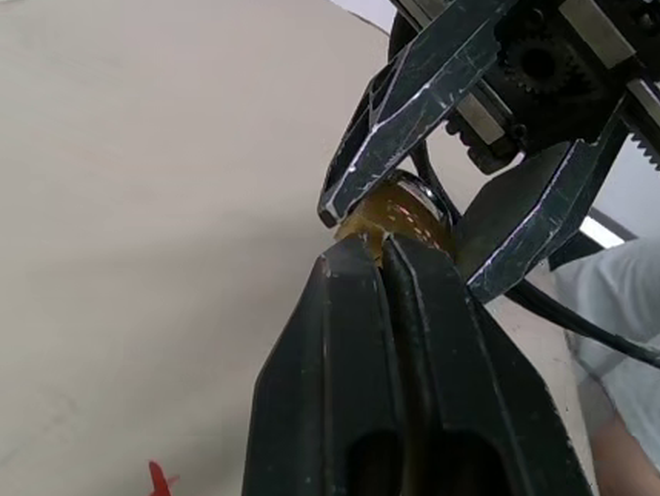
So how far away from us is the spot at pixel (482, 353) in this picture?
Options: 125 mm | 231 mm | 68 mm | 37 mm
68 mm
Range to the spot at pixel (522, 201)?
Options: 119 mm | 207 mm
119 mm
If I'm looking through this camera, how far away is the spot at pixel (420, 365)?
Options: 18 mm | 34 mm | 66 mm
66 mm
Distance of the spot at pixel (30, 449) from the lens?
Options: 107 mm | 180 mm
180 mm
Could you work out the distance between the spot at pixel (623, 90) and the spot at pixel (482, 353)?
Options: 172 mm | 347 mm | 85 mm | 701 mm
85 mm
